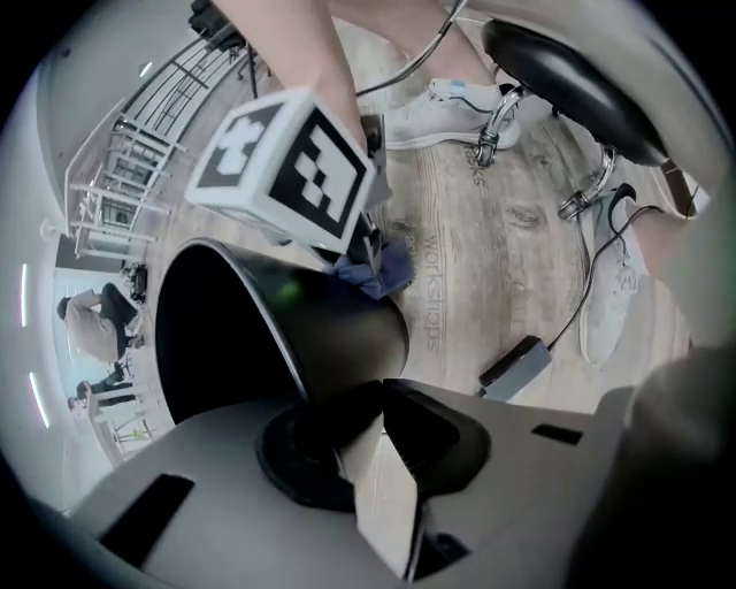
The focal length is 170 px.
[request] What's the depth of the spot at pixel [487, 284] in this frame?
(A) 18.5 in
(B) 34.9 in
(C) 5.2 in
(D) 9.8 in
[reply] D
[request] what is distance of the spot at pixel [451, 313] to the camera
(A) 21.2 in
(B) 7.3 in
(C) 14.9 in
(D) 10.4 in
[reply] D
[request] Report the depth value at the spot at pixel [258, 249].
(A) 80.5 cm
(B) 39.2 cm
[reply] B
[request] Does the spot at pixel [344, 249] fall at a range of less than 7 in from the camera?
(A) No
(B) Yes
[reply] B
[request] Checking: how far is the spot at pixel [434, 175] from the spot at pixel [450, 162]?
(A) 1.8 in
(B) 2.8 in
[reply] A
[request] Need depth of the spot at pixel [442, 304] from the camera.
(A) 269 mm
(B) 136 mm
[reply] A
